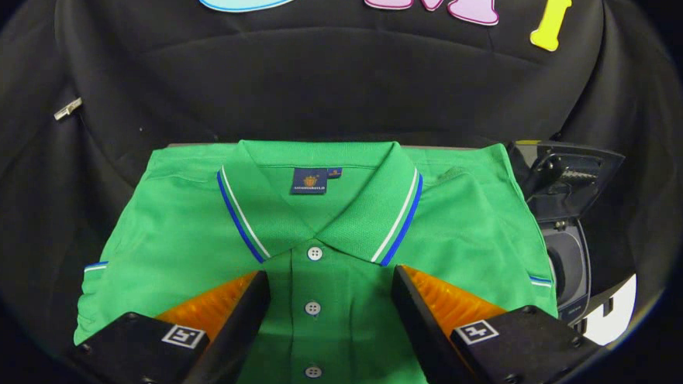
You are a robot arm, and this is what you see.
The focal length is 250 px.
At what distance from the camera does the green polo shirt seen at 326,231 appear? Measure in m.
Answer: Roughly 0.170 meters from the viewpoint.
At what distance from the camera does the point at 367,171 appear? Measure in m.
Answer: Roughly 0.209 meters from the viewpoint.
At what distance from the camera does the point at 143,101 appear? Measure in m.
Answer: Roughly 0.534 meters from the viewpoint.
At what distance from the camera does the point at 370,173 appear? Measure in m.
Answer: Roughly 0.208 meters from the viewpoint.
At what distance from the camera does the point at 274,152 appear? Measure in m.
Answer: Roughly 0.220 meters from the viewpoint.
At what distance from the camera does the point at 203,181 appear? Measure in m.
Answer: Roughly 0.210 meters from the viewpoint.
